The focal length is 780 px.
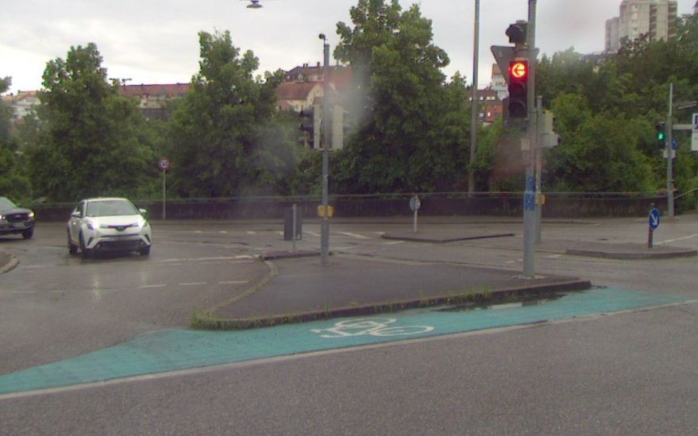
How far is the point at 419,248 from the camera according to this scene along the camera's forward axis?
17.8 m

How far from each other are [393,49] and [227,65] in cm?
1007

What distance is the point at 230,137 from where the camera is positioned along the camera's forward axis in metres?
38.3

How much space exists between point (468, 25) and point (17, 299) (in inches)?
981

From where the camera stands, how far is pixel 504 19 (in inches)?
458

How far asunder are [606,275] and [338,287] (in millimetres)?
4709

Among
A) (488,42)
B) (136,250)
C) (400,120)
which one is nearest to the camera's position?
(488,42)

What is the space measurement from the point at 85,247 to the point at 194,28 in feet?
71.6

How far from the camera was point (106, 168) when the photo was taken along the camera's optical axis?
42.8 metres

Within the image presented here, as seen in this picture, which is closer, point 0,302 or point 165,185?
point 0,302

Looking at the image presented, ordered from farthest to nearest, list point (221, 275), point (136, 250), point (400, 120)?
point (400, 120) > point (136, 250) > point (221, 275)

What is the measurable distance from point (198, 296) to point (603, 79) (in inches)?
3027

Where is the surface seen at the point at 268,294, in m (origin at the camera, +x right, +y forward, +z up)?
(-1.04, 9.83, -0.91)

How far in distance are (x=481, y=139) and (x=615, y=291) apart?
70.1ft

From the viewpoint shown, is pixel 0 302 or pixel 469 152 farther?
pixel 469 152

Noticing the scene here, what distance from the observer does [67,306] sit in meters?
9.95

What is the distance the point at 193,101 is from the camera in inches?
1550

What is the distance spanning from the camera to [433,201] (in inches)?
1282

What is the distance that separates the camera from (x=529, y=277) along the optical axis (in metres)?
11.1

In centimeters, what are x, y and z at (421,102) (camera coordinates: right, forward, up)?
(302, 3346, 472)

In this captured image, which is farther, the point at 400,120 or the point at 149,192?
the point at 149,192

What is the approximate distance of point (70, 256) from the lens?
741 inches

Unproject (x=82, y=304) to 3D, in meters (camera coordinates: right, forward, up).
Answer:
(-3.50, 10.07, -1.09)
